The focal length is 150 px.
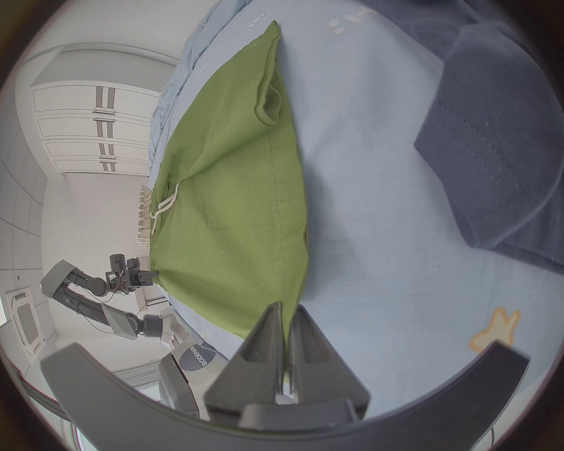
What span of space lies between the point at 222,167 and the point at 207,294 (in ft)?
0.47

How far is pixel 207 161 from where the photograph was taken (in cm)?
14.2

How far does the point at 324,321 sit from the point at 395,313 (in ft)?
0.15

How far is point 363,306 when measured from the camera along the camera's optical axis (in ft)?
0.24

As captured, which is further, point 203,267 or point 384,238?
point 203,267

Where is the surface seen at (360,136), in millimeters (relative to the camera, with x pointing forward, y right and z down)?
(70, 44, -49)

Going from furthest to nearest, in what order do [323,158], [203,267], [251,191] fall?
[203,267] → [251,191] → [323,158]

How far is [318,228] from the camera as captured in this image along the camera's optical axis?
0.09m

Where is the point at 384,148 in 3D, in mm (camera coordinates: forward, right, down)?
(63, 53, -39)

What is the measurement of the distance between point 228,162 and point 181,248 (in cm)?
16.0

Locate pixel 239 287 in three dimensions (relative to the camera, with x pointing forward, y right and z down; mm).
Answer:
(128, -37, 55)

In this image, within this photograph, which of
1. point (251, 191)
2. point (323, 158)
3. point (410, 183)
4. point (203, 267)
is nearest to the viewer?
point (410, 183)

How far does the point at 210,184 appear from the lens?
0.15 m

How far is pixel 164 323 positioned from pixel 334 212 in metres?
0.59

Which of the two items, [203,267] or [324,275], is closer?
[324,275]

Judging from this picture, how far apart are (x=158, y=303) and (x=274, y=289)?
3.74 metres

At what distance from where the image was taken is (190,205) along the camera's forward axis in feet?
0.61

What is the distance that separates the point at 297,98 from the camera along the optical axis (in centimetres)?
9.4

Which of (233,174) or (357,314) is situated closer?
(357,314)

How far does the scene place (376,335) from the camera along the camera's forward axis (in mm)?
67

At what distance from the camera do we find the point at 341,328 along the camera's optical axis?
0.08 meters

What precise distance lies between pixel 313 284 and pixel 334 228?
0.04 m

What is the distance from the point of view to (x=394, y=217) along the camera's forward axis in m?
0.06
